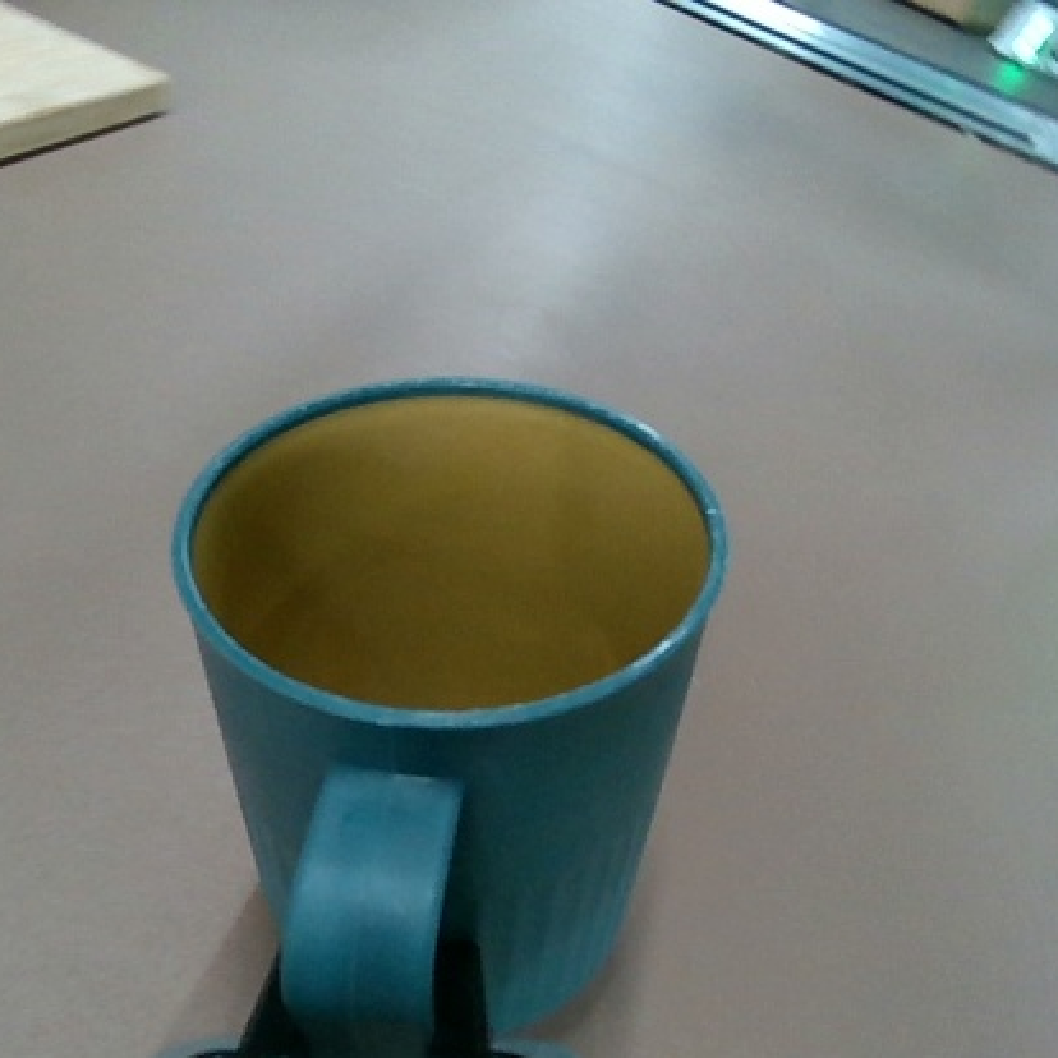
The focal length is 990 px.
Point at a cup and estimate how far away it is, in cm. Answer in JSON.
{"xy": [451, 581], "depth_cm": 18.7}
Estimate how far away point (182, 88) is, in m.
0.54
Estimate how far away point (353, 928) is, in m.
0.11
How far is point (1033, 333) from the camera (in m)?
0.67
